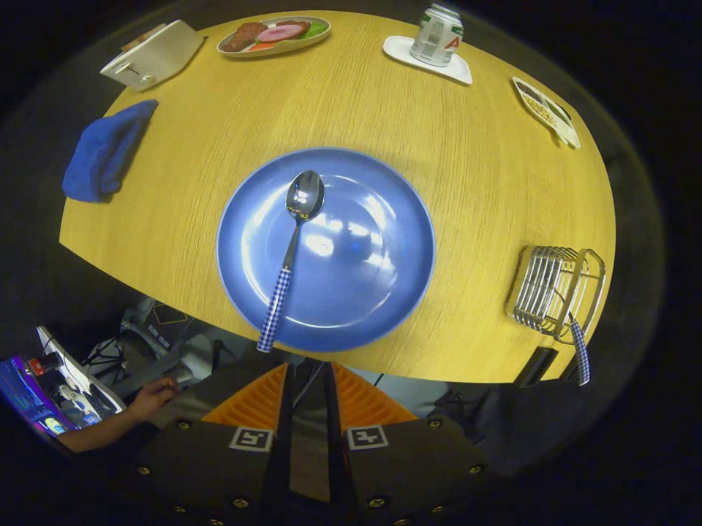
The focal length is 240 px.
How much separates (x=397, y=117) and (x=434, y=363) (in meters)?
0.336

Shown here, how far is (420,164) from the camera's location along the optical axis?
240 millimetres

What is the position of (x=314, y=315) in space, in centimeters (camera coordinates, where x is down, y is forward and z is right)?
(6.2, 23.7, -3.7)

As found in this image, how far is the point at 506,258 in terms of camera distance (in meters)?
0.250

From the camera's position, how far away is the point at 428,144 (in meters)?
0.238

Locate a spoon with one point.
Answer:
(294, 241)

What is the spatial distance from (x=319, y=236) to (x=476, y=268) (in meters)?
0.180

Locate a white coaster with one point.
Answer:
(455,72)

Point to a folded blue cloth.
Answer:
[105, 150]

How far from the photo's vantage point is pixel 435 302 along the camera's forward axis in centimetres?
25.1

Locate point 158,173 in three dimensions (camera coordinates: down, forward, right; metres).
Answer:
(-0.146, 0.222, -0.250)

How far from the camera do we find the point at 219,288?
9.47 inches

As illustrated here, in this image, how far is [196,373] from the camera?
1.009m

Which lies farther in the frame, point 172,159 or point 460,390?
point 460,390

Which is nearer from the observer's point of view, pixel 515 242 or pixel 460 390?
pixel 515 242

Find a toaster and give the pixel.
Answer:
[153, 55]

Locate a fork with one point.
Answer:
[580,353]

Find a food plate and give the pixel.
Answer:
(274,34)

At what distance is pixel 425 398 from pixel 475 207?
1287 mm

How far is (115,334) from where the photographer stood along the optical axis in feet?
2.371

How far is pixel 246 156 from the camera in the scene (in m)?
0.229

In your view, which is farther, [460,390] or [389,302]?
[460,390]

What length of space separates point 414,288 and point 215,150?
28.6 cm
